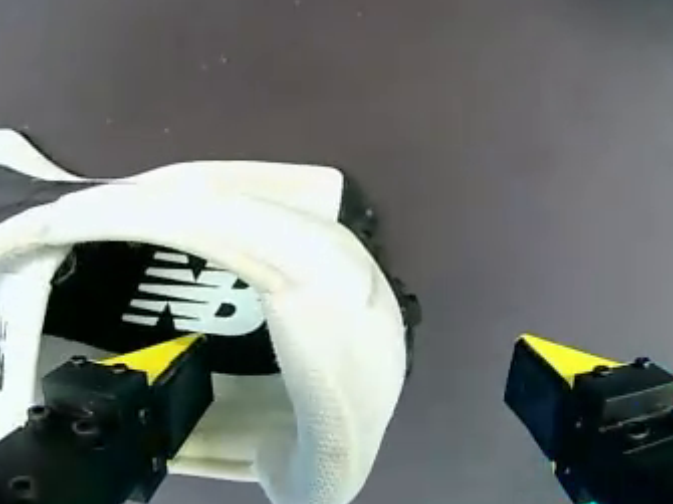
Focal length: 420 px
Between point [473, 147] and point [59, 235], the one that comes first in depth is point [59, 235].
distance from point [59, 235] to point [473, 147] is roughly 160 millimeters
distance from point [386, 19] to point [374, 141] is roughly 53 millimeters
